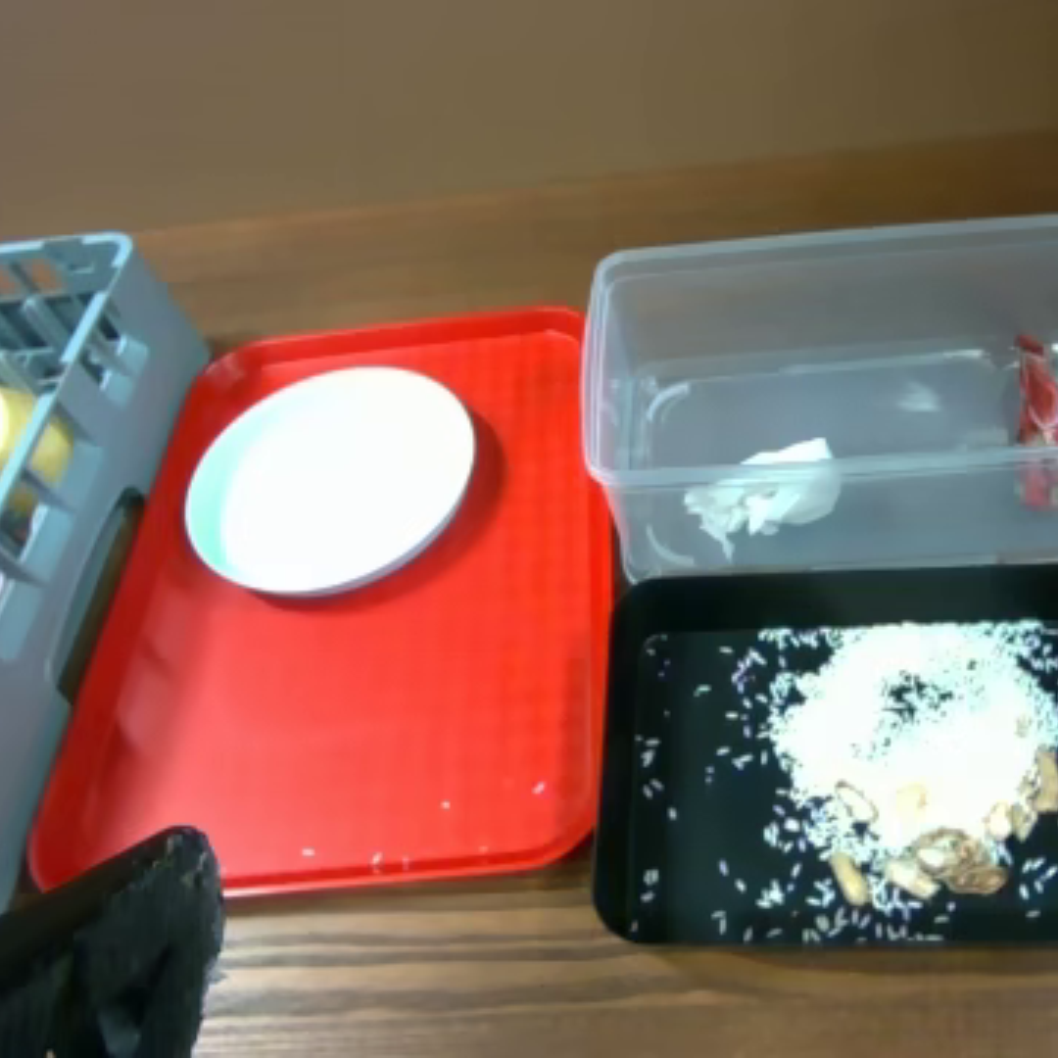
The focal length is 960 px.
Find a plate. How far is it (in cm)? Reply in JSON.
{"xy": [327, 483], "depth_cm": 61.0}
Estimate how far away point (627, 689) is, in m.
0.491
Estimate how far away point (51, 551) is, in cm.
53.1
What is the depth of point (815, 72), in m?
0.745
